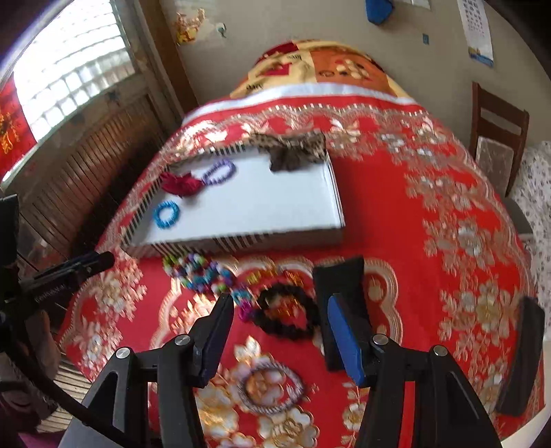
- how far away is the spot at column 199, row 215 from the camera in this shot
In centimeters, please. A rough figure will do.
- 32 cm.
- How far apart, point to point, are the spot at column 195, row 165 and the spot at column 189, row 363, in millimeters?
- 421 mm.
